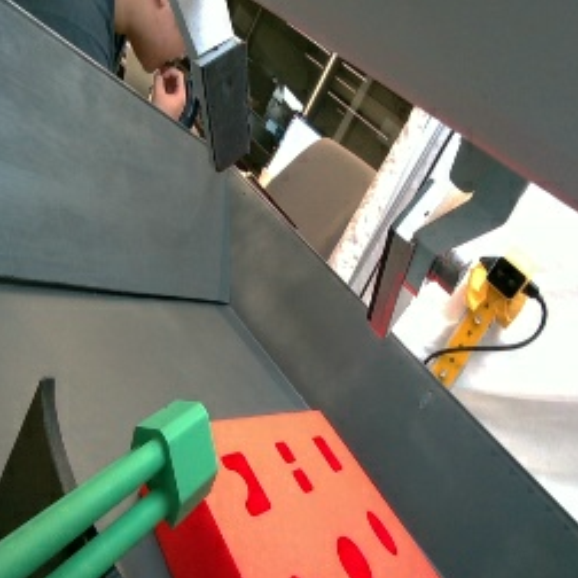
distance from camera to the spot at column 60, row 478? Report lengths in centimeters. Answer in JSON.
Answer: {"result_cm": 16.5}
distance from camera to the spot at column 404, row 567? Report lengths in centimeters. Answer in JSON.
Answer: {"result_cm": 32.3}
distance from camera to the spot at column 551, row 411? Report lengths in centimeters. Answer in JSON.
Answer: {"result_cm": 53.7}
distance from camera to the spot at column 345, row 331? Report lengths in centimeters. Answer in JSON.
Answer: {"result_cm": 56.1}
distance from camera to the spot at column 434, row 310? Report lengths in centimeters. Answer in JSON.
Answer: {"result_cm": 60.5}
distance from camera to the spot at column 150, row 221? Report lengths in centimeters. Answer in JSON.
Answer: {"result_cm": 47.5}
